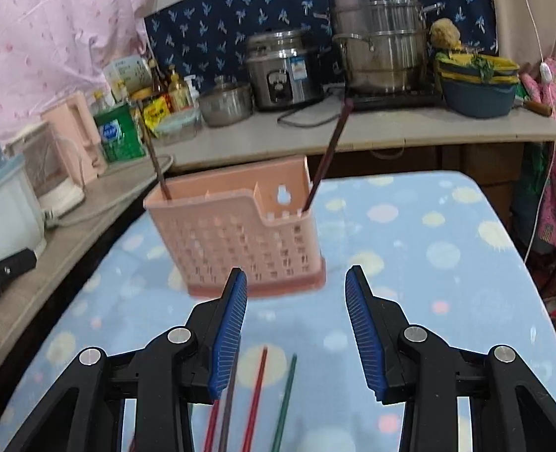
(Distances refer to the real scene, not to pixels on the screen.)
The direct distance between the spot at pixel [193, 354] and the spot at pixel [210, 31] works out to 131.5 centimetres.
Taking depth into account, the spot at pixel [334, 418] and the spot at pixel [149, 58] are 149.2 centimetres apart.
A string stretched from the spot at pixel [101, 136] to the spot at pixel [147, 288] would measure 58.1 centimetres.
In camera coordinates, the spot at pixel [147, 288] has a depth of 43.8 centimetres.
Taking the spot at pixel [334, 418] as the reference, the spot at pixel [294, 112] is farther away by 66.9 centimetres.
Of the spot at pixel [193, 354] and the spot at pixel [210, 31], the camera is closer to the spot at pixel [193, 354].
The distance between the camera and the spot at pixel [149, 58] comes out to 118.8 centimetres.
